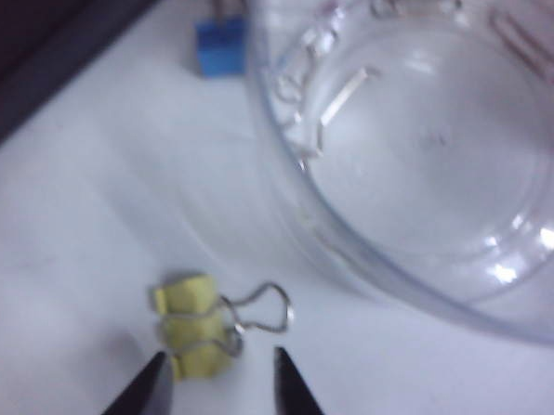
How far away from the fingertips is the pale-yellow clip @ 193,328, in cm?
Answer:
I estimate 2.9 cm.
